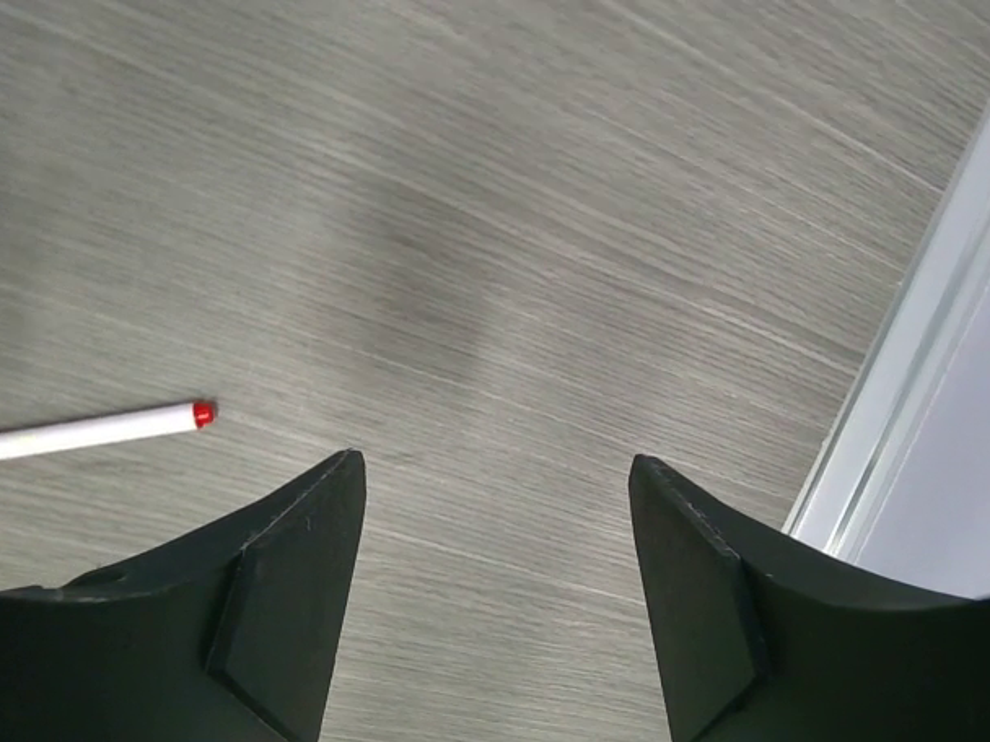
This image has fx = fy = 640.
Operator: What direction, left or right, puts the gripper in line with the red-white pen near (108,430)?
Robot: left
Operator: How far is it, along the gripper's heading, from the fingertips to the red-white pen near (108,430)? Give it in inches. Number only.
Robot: 2.0
